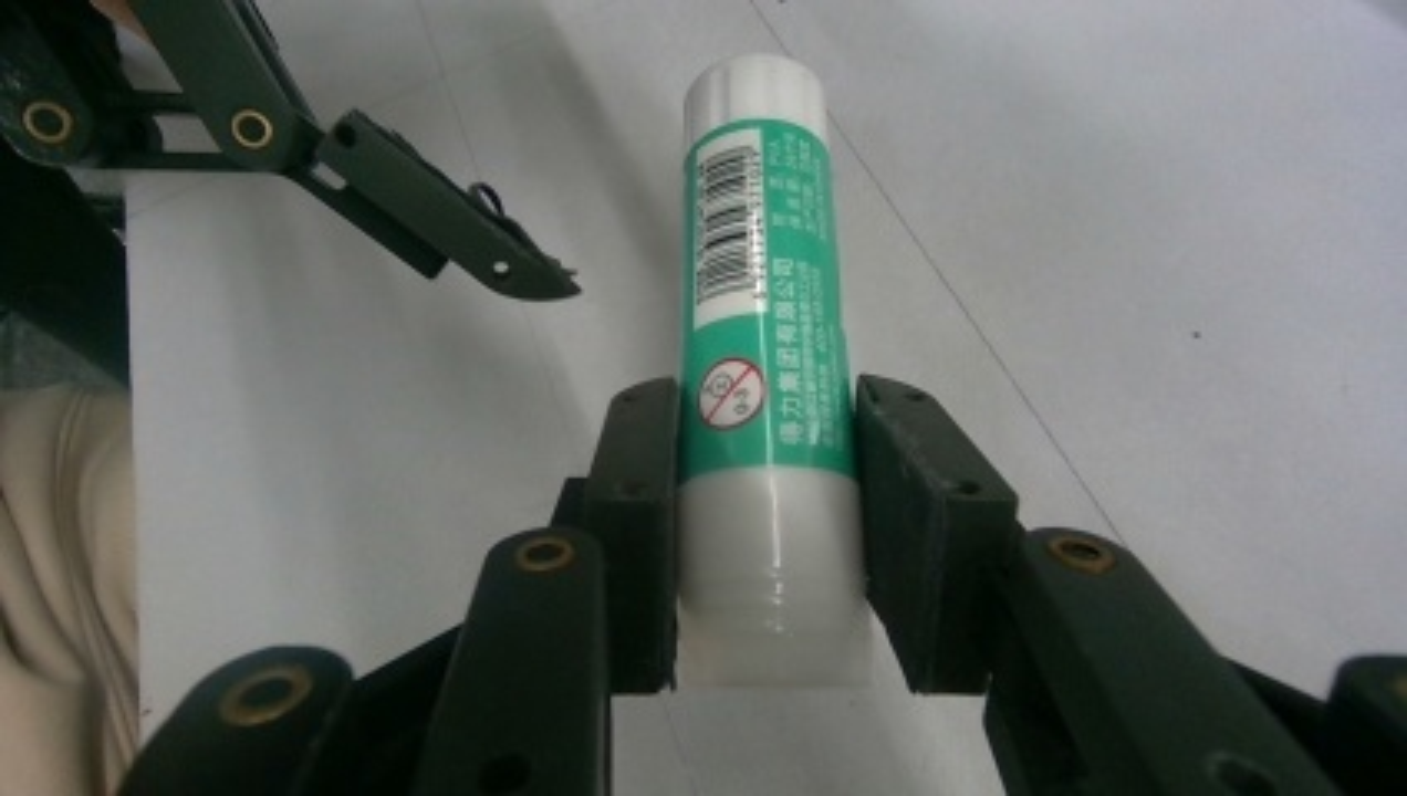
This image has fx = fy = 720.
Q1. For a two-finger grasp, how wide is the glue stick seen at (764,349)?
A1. 20mm.

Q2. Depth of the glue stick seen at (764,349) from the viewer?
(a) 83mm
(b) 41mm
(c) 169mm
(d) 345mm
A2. a

